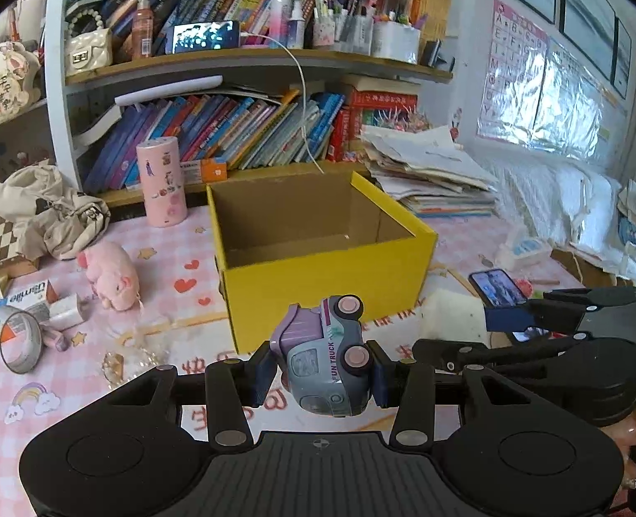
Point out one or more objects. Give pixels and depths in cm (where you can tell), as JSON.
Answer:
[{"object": "pink plush pig", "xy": [111, 274], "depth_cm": 33.8}, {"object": "small white carton", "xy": [32, 296]}, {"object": "yellow cardboard box", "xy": [325, 293]}, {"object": "pink cylinder", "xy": [162, 179], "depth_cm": 49.9}, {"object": "tape roll", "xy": [15, 339]}, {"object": "crumpled cloth bag", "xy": [52, 210]}]

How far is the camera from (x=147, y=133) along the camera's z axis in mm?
572

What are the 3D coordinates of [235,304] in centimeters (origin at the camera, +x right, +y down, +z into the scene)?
(-7.9, 4.4, 28.4)

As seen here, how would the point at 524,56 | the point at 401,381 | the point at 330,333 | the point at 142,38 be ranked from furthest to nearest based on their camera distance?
the point at 524,56 > the point at 142,38 > the point at 330,333 > the point at 401,381

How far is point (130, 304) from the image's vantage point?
0.35 m

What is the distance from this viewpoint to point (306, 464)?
51 millimetres

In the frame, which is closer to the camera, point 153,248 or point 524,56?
point 153,248

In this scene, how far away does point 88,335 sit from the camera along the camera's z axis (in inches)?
12.45

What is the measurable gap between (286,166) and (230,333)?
19.68 inches

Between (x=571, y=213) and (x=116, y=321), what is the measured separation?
6.087 ft

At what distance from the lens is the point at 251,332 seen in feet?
1.03

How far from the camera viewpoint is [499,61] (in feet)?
3.21

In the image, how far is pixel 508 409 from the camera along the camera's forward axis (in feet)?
0.20

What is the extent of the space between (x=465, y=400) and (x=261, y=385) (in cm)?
7.2

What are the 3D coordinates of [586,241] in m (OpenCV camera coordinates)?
(1.468, -0.119, 1.212)

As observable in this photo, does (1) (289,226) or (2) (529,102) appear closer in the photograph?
(1) (289,226)

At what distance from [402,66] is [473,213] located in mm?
395

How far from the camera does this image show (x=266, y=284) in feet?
0.93
